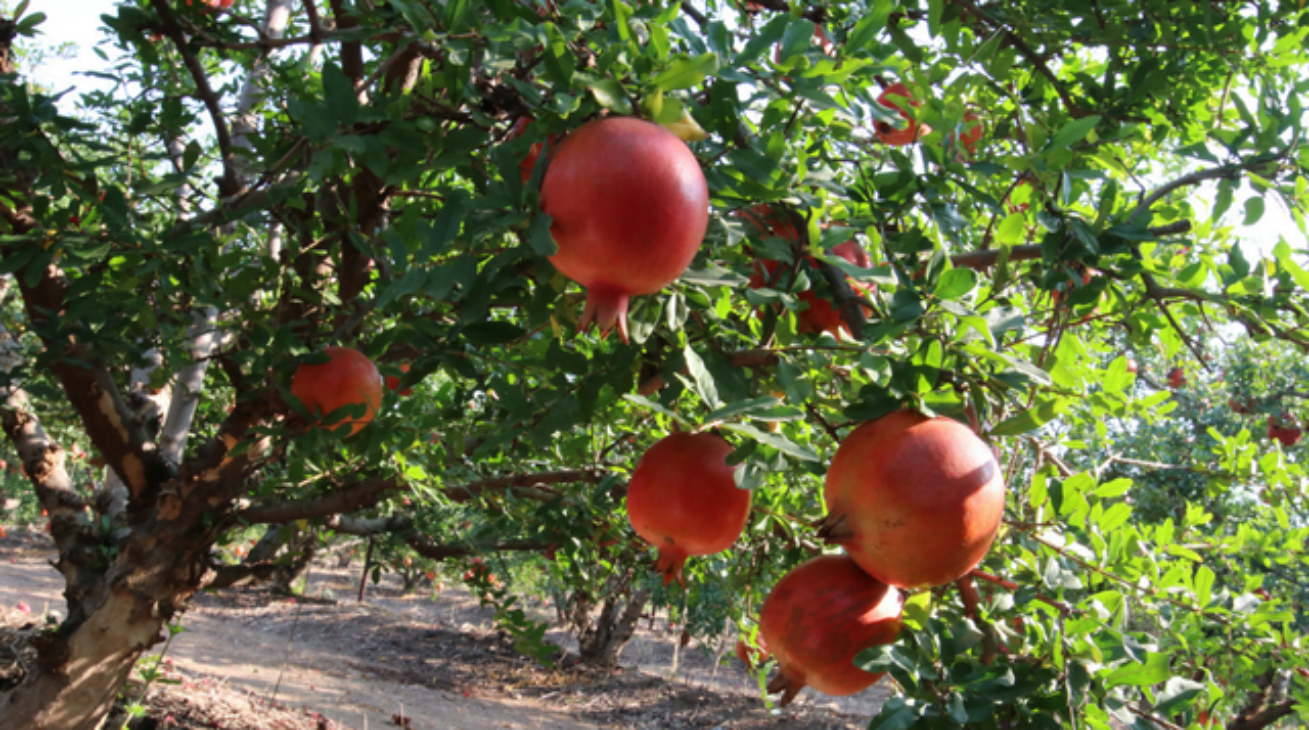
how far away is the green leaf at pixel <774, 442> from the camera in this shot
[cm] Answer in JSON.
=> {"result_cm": 49.5}
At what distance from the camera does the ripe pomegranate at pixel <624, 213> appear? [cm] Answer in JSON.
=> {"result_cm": 45.1}
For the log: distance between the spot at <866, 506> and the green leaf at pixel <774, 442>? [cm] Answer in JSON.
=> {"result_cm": 6.6}
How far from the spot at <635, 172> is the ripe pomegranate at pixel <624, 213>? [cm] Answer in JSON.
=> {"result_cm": 2.0}
